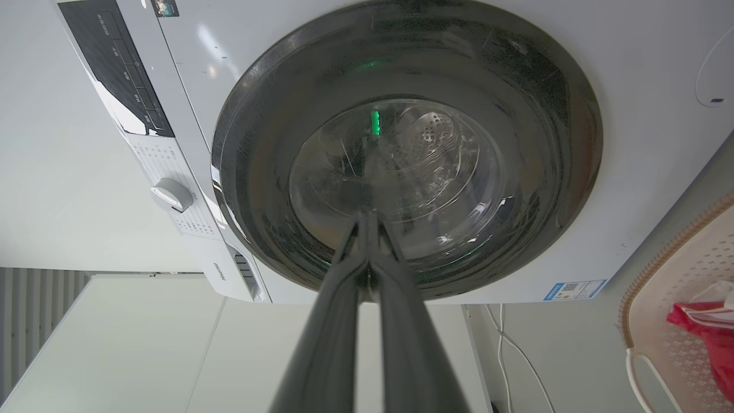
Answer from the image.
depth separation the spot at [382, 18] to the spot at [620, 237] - 0.25 metres
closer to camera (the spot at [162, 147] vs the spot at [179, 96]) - The spot at [179, 96]
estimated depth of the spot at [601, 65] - 0.30 metres
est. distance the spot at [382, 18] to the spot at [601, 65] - 0.25 metres
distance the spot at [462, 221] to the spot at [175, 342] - 1.25 metres
